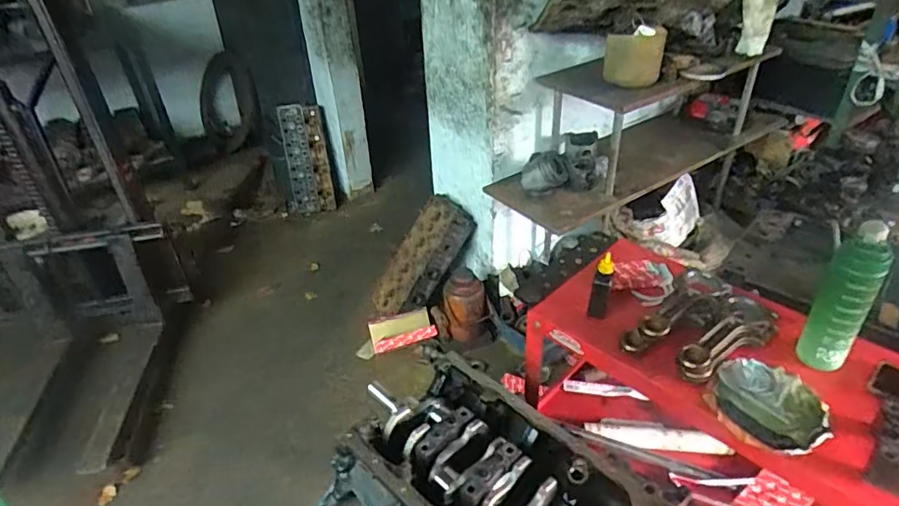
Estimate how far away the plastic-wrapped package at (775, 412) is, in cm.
83.9
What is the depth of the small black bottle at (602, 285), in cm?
99.8
